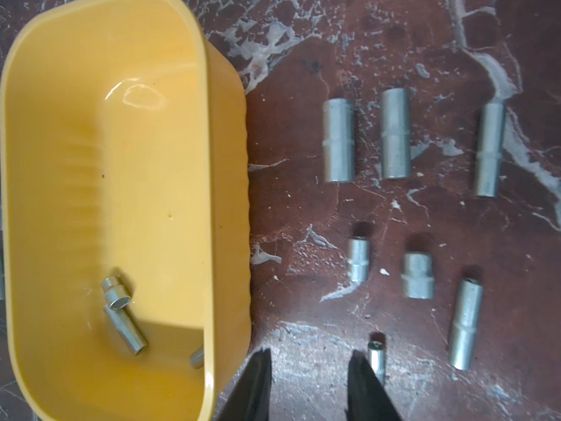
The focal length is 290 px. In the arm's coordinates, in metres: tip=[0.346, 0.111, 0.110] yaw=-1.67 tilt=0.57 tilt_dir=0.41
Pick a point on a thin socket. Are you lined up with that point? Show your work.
Thin socket: at (377, 355)
Where the gripper would land: (352, 289)
Offset right in the image ≈ 0.016 m
Offset up in the image ≈ -0.035 m
Image right, in the arm's axes = (cos(yaw), sin(yaw)) = (cos(-1.67), sin(-1.67)) = (-0.099, -0.995)
Image up, in the arm's axes = (-sin(yaw), cos(yaw)) = (0.995, -0.099)
Move = offset right × image right + offset up × image up = 0.016 × (-0.099, -0.995) + (-0.035) × (0.995, -0.099) = (-0.036, -0.012) m
New position = tip + move = (0.346, 0.111) + (-0.036, -0.012) = (0.310, 0.099) m
Length of the move = √((-0.036)² + (-0.012)²) = 0.038 m
Lined up (within 0.02 m)? 0.038 ≥ 0.02, so no
